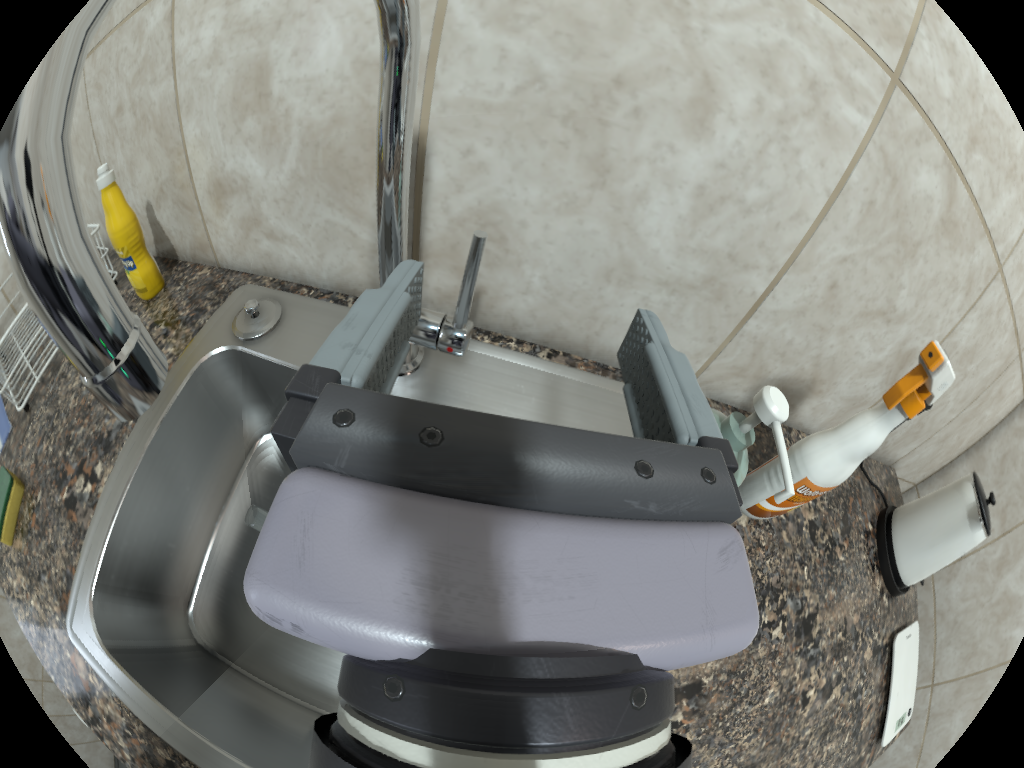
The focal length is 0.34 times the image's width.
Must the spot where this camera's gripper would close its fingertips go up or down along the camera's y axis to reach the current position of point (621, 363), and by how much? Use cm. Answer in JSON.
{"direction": "down", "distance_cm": 2.4}

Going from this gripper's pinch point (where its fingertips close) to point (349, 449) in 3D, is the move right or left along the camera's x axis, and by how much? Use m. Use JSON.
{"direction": "left", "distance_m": 0.036}

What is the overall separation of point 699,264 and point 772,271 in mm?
78

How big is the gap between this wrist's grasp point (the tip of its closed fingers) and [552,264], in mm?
175

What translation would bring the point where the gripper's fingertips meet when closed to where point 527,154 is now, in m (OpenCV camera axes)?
(0.005, -0.145, 0.076)

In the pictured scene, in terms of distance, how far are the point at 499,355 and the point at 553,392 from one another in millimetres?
69

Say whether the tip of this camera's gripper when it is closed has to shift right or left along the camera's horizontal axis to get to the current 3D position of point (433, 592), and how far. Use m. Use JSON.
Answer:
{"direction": "left", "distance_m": 0.018}

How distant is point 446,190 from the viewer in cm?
26.1

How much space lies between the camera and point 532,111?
0.20m

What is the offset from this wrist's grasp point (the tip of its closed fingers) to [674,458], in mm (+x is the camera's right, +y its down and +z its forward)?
(29, 50, -80)

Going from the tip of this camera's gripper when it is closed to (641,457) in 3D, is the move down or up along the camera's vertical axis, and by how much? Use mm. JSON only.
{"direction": "down", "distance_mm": 49}

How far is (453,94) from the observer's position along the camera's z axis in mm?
192

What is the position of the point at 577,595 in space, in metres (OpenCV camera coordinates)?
(0.010, 0.032, 0.045)

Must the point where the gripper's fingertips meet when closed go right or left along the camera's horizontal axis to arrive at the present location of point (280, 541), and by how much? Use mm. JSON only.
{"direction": "left", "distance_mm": 42}

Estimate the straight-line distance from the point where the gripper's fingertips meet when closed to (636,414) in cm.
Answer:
6.5

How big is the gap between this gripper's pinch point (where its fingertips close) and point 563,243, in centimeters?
16.7

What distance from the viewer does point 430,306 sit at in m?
0.37

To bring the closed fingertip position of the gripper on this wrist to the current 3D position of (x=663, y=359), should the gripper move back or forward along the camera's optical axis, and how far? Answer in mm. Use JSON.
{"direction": "back", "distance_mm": 32}

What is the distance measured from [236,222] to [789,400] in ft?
2.52

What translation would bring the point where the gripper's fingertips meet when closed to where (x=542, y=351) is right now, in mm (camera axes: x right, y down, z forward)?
(27, -3, 231)
